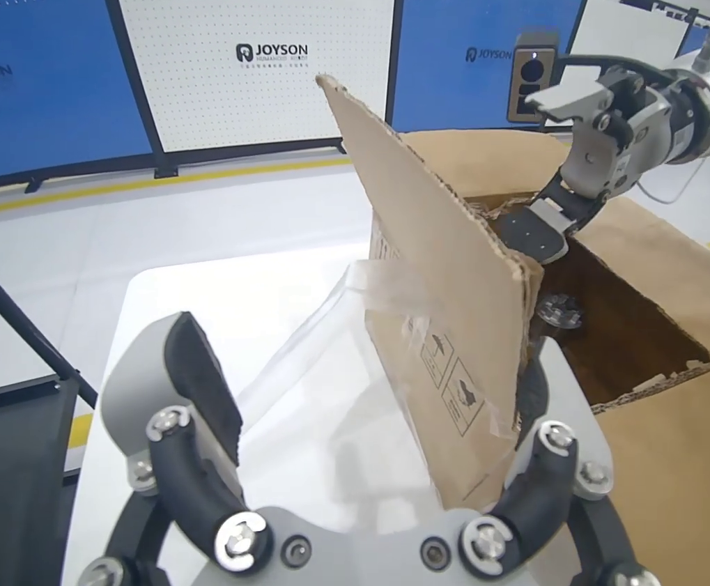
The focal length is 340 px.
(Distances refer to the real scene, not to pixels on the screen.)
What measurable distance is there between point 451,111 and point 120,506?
2.811 meters

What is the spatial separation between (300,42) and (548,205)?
7.100ft

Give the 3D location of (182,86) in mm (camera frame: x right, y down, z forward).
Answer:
(-941, -1125, 1865)

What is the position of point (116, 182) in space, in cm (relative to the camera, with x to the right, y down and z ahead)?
(-139.6, -64.6, 197.2)

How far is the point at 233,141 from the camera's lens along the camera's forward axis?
2125 mm

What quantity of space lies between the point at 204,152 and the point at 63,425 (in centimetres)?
198.6

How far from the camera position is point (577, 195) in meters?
0.261

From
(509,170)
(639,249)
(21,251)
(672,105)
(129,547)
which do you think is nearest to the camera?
(129,547)

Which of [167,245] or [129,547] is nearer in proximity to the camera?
[129,547]

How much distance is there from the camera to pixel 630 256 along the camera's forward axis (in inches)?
12.27

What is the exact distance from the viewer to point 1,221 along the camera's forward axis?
1.652 metres

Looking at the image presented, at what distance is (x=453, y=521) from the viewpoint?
0.186 ft

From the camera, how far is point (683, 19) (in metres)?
2.391

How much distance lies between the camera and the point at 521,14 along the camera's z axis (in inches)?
84.91

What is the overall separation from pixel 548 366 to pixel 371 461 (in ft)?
0.790

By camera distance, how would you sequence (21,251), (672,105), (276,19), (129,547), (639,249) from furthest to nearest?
(276,19) → (21,251) → (639,249) → (672,105) → (129,547)

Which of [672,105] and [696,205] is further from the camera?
[696,205]

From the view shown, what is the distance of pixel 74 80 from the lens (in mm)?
1679

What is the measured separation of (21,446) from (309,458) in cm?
52.4

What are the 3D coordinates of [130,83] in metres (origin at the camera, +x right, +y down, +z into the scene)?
(-1.178, -1.097, 1.774)

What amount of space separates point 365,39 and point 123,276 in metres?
1.860

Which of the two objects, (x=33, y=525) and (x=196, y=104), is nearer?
(x=33, y=525)

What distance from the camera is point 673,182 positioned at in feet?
7.753
